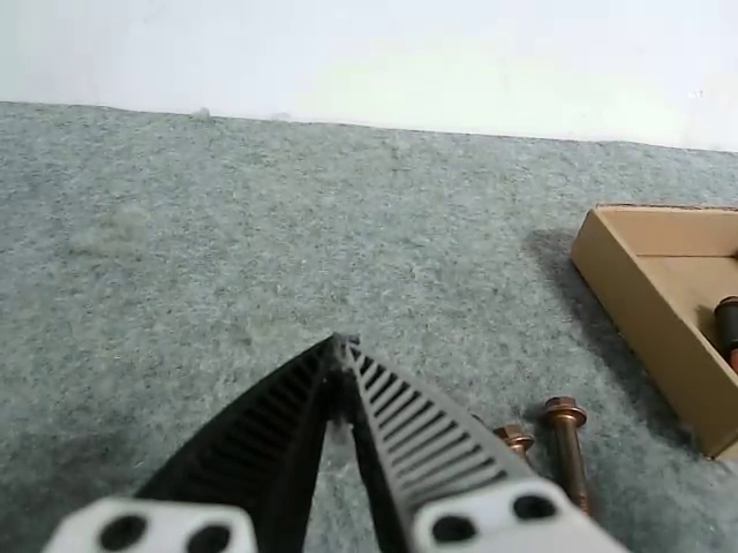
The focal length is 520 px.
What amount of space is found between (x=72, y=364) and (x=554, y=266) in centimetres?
28.4

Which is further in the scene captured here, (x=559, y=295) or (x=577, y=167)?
(x=577, y=167)

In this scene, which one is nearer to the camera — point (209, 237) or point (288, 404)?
point (288, 404)

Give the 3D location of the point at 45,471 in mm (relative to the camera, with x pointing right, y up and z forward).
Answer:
(-124, -75, 199)

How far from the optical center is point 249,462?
91 mm

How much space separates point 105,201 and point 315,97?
193 millimetres

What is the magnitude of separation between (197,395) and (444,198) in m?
0.233

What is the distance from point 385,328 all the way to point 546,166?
258mm

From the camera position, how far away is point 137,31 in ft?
1.254

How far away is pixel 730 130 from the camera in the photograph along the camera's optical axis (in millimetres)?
534

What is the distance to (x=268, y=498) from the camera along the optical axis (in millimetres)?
83

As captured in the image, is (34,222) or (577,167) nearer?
(34,222)

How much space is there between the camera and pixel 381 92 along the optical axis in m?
0.444

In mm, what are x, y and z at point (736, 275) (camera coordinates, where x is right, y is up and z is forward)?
(259, 1, 367)

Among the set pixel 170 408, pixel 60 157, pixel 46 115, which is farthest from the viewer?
pixel 46 115

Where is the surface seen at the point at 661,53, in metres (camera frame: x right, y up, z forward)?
(0.261, 0.199, 0.463)

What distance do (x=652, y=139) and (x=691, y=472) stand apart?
389mm

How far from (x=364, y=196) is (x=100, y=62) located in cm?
22.4

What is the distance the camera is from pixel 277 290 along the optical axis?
0.291 meters

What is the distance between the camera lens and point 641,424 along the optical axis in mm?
258

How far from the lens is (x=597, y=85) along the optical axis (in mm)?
474

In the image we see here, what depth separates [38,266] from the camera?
277 mm

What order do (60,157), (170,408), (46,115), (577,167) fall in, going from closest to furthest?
1. (170,408)
2. (60,157)
3. (46,115)
4. (577,167)
